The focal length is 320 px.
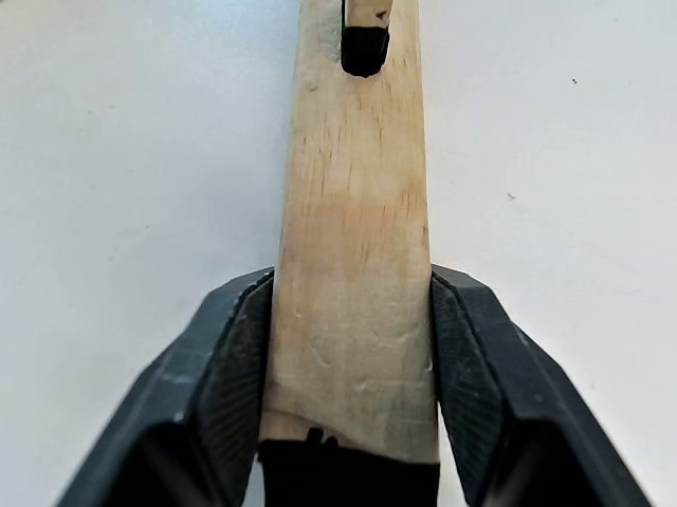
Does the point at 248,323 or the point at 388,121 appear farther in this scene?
the point at 388,121

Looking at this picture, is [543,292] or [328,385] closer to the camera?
[328,385]

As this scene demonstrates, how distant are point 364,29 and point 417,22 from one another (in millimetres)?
27

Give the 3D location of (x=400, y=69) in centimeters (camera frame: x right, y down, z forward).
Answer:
(1.6, -6.0, 10.0)

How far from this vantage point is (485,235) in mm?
99

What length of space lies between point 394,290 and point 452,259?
25 millimetres

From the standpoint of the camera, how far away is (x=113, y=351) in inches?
3.41

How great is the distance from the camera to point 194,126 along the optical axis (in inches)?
4.21

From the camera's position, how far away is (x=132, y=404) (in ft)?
0.18

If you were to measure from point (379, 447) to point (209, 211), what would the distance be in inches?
3.17

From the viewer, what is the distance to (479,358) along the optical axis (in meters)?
0.06

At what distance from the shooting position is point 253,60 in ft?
0.37

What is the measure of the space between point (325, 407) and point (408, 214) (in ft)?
0.18

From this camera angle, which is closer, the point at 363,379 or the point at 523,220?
the point at 363,379

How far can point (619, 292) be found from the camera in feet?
0.33

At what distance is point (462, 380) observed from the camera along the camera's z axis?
0.07 meters

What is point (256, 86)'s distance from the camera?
0.361 feet

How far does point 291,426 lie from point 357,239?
48 millimetres

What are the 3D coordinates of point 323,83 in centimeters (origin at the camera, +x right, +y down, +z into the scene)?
(-0.7, -5.4, 9.9)

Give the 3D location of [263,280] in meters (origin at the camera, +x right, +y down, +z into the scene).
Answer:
(-0.021, 0.005, 0.082)
